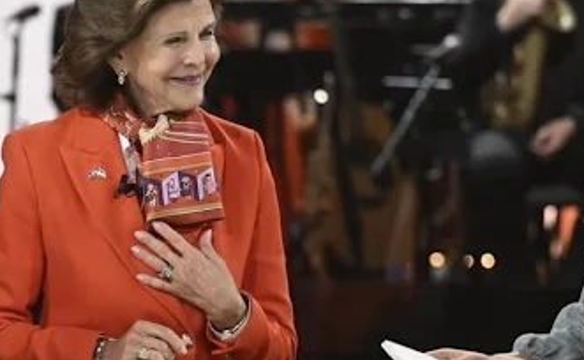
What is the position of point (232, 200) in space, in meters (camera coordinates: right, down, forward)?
(-0.10, 0.03, 5.44)

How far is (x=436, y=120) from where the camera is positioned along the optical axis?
12.1m

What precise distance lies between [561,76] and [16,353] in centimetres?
684

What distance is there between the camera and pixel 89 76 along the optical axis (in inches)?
216

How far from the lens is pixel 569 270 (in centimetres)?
1190

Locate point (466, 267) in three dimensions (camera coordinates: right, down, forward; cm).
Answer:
(62, 31, 1189)

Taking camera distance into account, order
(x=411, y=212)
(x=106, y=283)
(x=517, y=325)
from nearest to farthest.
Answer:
(x=106, y=283), (x=517, y=325), (x=411, y=212)

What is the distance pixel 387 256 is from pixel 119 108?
731 centimetres

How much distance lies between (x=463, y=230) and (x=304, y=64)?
86 cm

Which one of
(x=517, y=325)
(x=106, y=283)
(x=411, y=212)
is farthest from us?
(x=411, y=212)

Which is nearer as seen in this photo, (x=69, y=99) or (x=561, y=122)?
(x=69, y=99)

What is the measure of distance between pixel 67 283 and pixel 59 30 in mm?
6193

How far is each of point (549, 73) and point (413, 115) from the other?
1.70 ft

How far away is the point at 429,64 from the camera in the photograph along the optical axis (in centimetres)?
1180

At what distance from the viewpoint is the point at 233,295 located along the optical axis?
17.0 feet

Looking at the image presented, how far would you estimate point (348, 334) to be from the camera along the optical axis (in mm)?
10701

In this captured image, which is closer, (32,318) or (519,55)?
(32,318)

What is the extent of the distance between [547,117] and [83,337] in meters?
6.88

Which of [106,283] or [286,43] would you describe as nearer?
[106,283]

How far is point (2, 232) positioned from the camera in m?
5.28

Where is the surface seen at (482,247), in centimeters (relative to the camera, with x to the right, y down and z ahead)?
(67, 24, 1180)

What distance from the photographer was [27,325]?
17.3 feet

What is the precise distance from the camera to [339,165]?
41.6 ft
